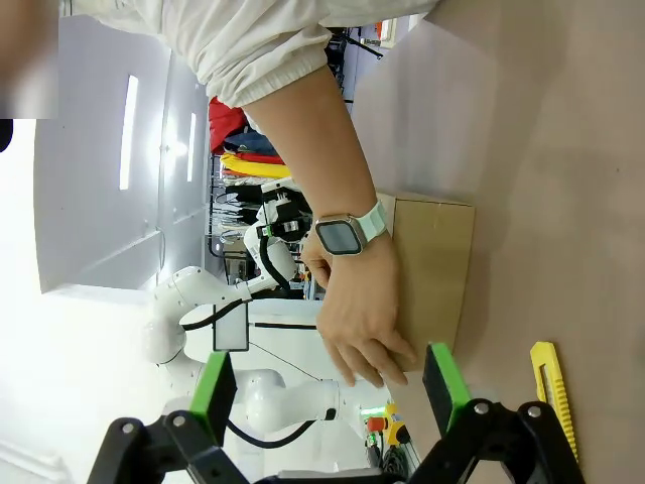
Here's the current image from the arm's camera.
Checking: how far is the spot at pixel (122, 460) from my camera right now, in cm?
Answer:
7.6 cm
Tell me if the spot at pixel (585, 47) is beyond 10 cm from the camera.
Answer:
Yes
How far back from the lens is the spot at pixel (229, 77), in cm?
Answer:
30.8 cm
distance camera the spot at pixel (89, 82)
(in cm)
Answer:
214.7 cm
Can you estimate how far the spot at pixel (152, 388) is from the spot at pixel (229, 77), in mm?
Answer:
2025 mm
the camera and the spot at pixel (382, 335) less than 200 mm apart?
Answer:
No
